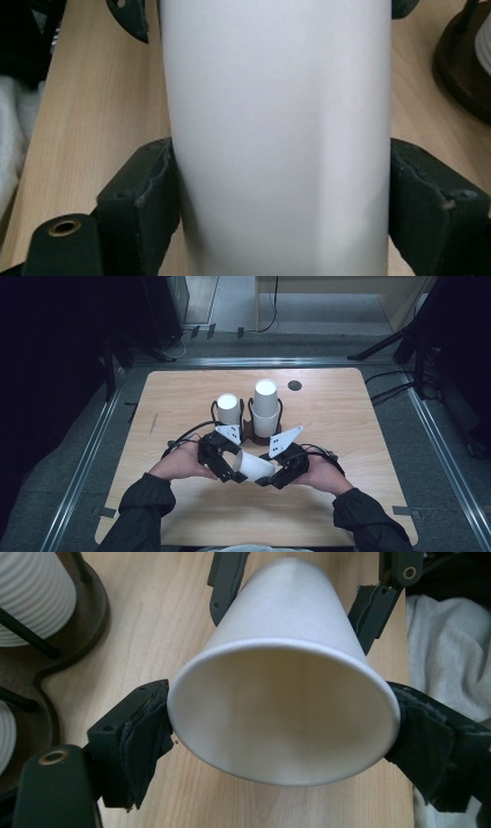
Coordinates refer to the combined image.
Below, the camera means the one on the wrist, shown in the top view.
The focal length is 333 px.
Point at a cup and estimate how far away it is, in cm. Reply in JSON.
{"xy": [276, 127], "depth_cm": 7.0}
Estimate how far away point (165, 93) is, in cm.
22.7
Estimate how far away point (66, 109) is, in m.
0.229
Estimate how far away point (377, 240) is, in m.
0.080
